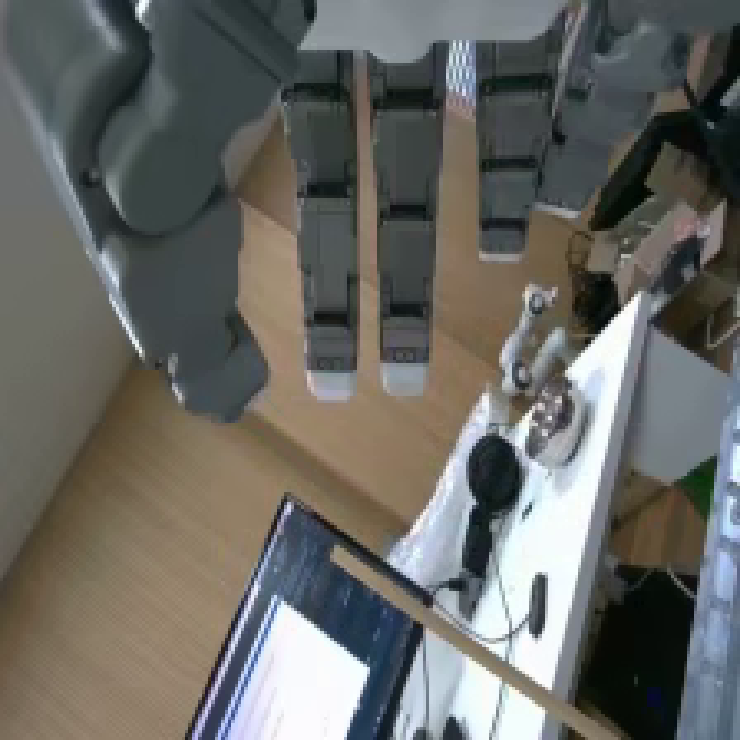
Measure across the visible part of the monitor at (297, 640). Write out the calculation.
Actual span ≈ 32.2 cm
Edge pixels: (235, 615), (400, 683)
Span in the image = √((400 − 235)² + (683 − 615)²) = 178 px
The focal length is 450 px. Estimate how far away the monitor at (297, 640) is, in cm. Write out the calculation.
Distance from the camera = focal length × actual span / span in the image = 450 × 32.2 / 178 = 81.4 cm
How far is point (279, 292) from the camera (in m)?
2.73
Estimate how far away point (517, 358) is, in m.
2.48
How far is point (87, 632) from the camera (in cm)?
227.5
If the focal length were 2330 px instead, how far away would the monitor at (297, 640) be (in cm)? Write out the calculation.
Distance from the camera = focal length × actual span / span in the image = 2330 × 32.2 / 178 = 421.5 cm
